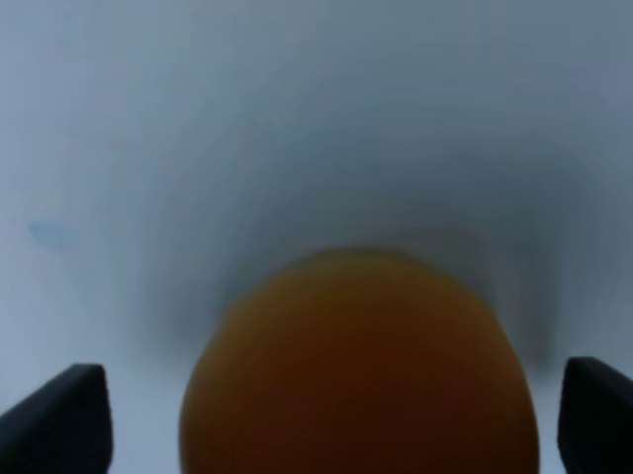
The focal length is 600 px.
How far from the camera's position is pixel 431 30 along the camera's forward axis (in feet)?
0.40

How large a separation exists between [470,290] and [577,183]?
0.03 m

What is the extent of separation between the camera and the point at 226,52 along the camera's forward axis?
12.2 cm

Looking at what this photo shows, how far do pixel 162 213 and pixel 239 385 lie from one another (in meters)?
0.04

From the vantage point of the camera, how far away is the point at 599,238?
13.9 centimetres

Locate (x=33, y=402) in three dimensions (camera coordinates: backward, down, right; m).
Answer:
(-0.100, 0.027, -0.047)

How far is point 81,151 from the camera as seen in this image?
0.13 metres

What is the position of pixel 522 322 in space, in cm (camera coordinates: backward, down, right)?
(-14.8, 2.1, 5.0)

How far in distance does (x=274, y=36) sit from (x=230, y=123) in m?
0.02

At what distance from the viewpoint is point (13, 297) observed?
5.63 inches

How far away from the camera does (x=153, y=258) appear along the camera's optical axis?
5.48 inches

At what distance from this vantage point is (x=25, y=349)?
148 millimetres

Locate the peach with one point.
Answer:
(362, 366)

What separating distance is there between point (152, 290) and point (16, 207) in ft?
0.11

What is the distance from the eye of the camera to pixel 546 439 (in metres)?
0.16
